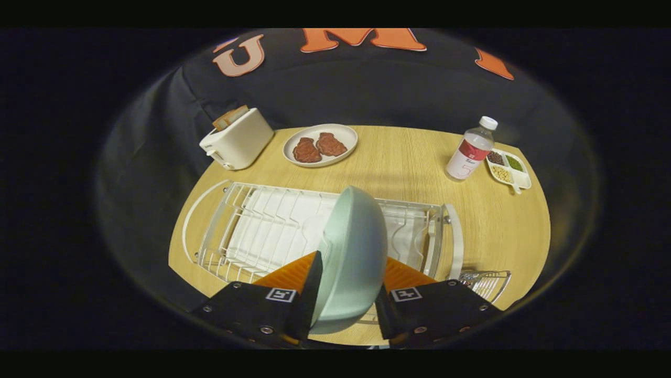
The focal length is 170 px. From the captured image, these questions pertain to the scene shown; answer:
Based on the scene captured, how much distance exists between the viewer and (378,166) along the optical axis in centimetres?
37.6

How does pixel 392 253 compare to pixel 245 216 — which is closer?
pixel 392 253

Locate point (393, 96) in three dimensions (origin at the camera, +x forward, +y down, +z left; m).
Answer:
(0.384, -0.316, -0.147)

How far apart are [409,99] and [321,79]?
0.257 meters

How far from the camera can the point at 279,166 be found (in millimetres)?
429

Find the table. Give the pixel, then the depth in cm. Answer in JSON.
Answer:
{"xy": [398, 157], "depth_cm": 37.8}

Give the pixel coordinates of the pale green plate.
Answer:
(351, 257)

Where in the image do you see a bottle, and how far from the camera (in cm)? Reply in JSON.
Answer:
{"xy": [471, 151], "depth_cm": 22.6}

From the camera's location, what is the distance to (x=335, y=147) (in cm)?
40.7

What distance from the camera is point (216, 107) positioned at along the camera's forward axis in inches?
20.29

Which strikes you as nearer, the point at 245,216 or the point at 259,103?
the point at 245,216

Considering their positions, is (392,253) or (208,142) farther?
(208,142)

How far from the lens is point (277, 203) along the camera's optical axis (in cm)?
36.1

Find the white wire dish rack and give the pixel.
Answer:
(251, 231)

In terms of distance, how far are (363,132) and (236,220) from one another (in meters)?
0.421

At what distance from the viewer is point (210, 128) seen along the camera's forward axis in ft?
1.977

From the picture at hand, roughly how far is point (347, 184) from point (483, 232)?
319 millimetres

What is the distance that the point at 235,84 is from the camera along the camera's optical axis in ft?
1.349

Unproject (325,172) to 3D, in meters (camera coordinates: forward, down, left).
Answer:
(0.391, -0.062, 0.034)

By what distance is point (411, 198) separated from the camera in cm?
32.4

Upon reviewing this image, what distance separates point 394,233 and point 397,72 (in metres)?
0.436
